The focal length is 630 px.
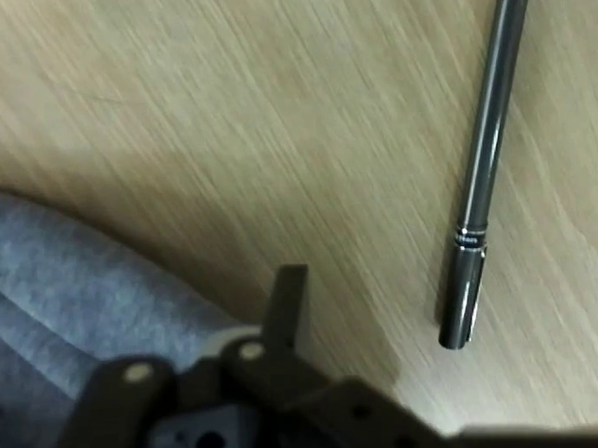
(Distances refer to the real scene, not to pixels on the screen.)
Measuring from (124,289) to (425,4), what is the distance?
133 mm

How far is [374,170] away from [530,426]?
5.23 inches

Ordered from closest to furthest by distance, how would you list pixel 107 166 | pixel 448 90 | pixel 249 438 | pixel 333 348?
1. pixel 249 438
2. pixel 448 90
3. pixel 107 166
4. pixel 333 348

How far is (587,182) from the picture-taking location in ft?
0.703

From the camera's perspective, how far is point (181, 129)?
0.727 ft

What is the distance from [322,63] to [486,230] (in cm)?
8.4

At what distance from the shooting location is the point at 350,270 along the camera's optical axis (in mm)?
238

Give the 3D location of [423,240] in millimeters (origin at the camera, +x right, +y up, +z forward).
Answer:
(46, -6, 230)

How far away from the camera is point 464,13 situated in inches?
7.70

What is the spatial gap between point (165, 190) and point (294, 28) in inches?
2.91

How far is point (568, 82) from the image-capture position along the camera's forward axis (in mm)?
201

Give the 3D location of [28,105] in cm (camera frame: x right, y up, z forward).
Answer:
(-9.0, 4.0, 22.3)

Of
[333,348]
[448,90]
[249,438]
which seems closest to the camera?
[249,438]

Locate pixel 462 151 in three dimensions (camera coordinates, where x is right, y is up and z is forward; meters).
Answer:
(0.057, 0.025, 0.214)

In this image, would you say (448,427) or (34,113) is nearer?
(34,113)

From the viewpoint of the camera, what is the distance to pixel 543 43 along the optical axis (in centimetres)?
19.7

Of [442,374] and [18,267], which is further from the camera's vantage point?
[442,374]

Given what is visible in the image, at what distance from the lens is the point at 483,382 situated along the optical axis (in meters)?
0.254

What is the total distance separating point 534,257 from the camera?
0.749 feet

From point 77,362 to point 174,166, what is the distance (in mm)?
73

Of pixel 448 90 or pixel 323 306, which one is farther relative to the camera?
pixel 323 306

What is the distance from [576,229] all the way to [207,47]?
143mm

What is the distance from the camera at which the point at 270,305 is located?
0.136 metres
